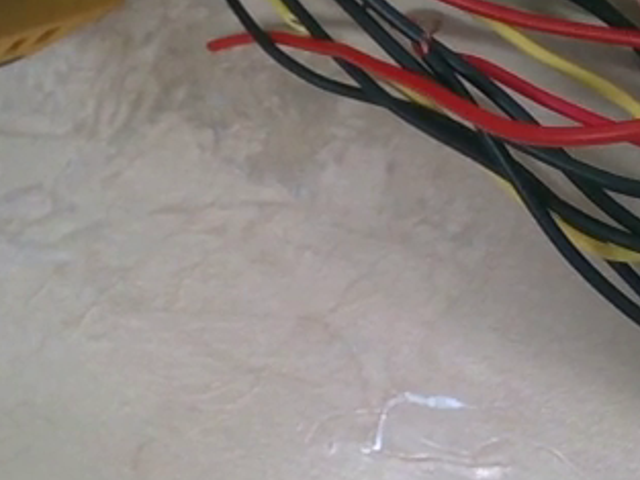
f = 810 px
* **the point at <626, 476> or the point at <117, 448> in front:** The point at <626, 476>.
